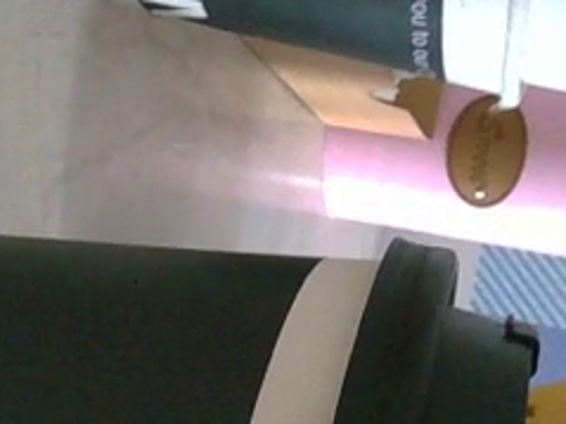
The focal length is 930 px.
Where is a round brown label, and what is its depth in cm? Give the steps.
Location: (489, 140)
Opposite edges: (448, 152), (526, 152)
Span in the image = 526 - 448 = 78 px
Physical span ≈ 3.9 cm
Distance = focal length · physical span / span in the image = 930 · 3.9 / 78 = 46.5 cm
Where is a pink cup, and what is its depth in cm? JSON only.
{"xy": [555, 157], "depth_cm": 47.1}
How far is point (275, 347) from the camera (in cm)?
11.3
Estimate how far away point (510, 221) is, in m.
0.493
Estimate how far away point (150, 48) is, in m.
0.285
